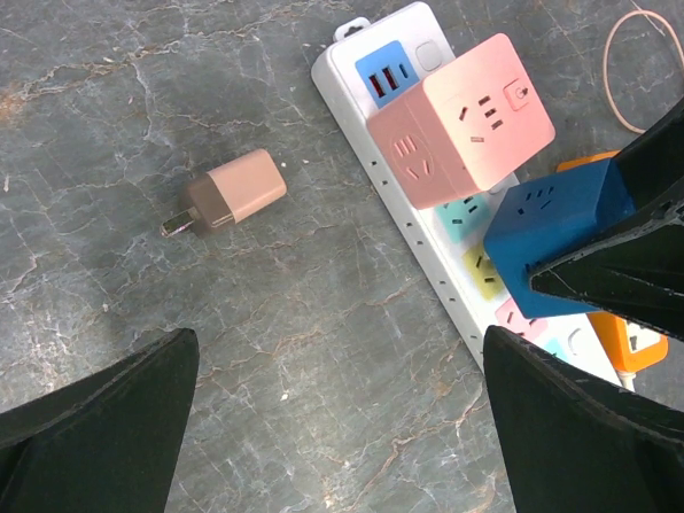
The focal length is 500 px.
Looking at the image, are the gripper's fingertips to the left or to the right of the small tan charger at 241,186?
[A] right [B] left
[A] right
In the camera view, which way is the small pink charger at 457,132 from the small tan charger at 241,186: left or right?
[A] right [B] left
[A] right
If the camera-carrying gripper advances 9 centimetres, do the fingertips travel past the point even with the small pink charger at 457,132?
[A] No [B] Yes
[A] No
